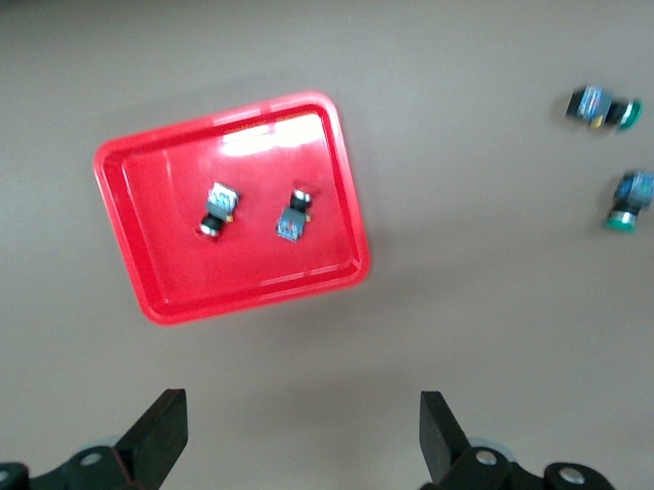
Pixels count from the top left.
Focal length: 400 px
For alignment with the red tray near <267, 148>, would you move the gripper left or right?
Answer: From what I can see, left.
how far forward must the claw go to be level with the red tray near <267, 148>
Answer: 15.5 inches or so.
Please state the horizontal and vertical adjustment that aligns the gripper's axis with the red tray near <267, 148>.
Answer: Shift 3.0 inches left and 6.6 inches up.
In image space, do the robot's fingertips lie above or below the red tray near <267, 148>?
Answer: In the picture, the robot's fingertips are below the red tray near <267, 148>.
